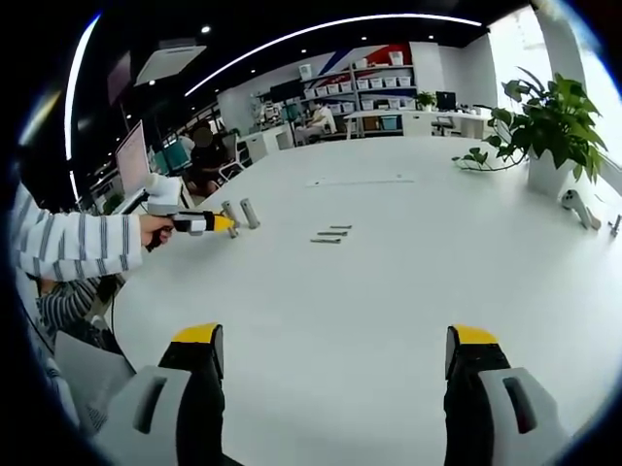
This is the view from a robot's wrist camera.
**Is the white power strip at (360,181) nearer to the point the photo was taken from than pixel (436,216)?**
no

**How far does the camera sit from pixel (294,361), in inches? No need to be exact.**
I'd estimate 7 inches.

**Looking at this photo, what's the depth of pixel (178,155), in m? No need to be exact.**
Pixel (178,155) sits about 1.44 meters away.

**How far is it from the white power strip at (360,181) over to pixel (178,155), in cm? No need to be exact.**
~183 centimeters

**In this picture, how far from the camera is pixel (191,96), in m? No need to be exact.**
Depth: 4.23 meters.

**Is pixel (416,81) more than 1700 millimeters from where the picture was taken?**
yes

